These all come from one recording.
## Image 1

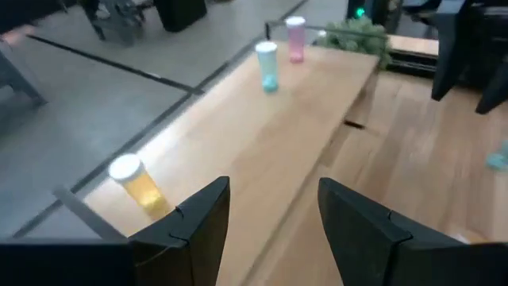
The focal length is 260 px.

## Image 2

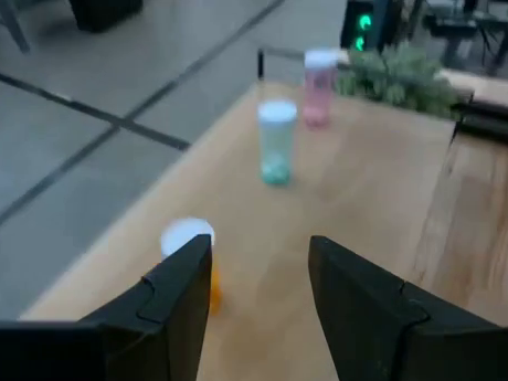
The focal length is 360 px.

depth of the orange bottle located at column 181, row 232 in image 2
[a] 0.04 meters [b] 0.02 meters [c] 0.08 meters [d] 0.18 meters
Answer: d
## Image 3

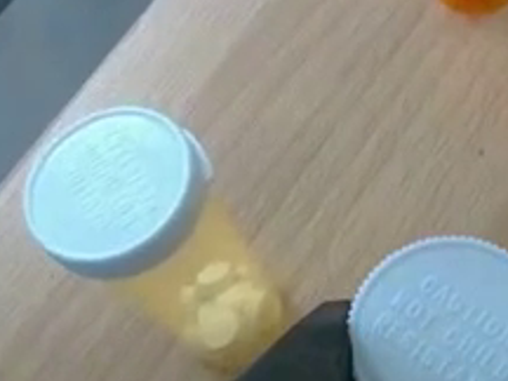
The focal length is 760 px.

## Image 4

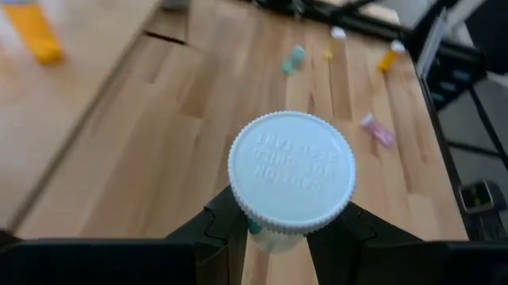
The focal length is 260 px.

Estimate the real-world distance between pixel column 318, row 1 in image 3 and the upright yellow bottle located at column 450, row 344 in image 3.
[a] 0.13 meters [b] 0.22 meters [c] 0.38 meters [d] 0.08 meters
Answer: a
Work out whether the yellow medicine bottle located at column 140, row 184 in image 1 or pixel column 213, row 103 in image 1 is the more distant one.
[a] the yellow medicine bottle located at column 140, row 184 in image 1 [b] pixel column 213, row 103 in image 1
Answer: b
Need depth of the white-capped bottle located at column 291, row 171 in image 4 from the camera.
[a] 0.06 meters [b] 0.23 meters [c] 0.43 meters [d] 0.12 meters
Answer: a
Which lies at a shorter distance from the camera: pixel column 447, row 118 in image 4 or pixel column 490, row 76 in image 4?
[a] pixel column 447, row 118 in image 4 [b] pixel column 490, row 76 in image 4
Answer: b
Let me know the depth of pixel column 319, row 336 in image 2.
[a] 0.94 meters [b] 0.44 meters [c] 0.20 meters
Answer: c
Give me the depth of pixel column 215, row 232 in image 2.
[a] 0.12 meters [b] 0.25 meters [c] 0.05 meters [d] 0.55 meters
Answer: b
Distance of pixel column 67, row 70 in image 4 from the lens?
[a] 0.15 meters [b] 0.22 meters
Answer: b
